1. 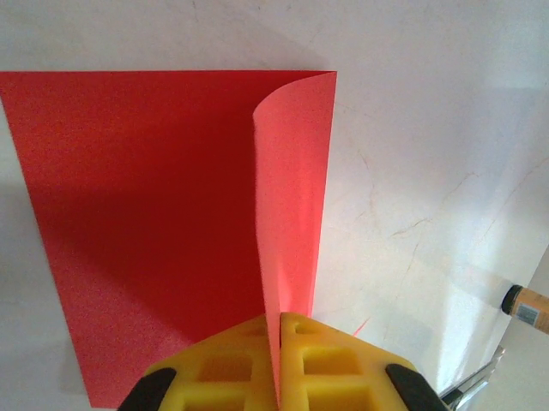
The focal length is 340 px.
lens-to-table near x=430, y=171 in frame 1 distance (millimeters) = 199
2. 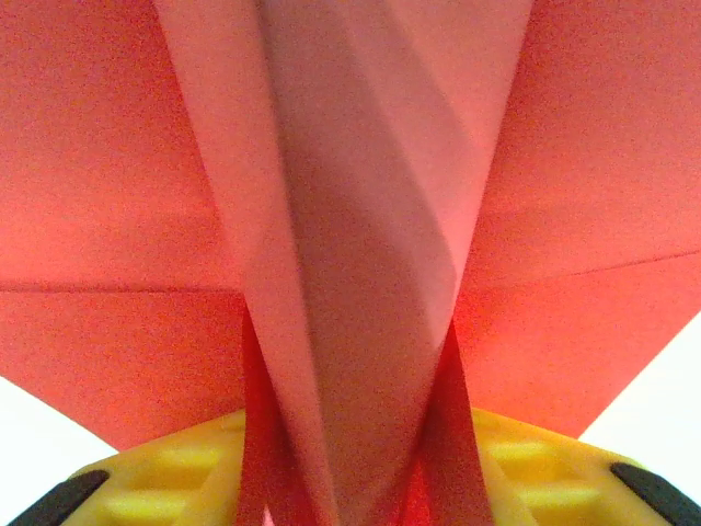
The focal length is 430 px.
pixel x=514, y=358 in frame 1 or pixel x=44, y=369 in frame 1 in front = pixel x=44, y=369 in frame 1
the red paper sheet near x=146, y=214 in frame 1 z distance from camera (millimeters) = 96
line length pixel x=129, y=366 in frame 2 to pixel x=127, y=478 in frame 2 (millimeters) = 37
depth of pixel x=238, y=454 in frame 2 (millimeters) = 69
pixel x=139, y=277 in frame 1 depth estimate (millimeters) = 103
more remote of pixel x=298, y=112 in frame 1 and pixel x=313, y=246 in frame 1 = pixel x=313, y=246 in frame 1
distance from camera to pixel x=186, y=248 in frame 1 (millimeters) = 108
